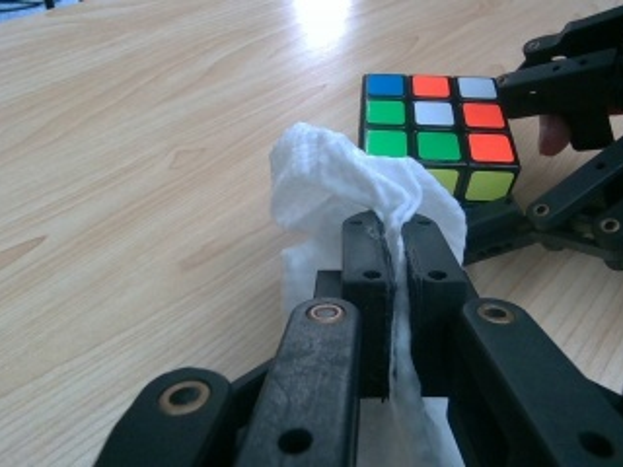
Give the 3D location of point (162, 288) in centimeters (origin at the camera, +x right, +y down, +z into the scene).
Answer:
(-6.1, 2.3, 17.9)

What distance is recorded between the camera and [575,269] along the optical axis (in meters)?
0.187

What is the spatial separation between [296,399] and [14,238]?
18.8 cm

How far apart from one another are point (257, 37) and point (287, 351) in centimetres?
28.6

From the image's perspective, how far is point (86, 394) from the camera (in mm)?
153

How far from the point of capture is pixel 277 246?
0.632 ft

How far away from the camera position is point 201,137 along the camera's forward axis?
0.236 m

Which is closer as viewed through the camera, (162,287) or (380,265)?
(380,265)

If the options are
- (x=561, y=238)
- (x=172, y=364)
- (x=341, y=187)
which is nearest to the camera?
(x=341, y=187)

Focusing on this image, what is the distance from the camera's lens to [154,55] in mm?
284

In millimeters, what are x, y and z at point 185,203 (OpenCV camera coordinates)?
(-59, -14, 207)

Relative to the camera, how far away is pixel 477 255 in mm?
158

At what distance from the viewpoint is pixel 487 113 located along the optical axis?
0.506 feet

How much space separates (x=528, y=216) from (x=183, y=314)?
134 millimetres

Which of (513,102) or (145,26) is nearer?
(513,102)

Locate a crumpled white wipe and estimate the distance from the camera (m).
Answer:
(343, 183), 0.104 m

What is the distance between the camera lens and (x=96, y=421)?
5.82 inches

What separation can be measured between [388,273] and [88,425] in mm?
124
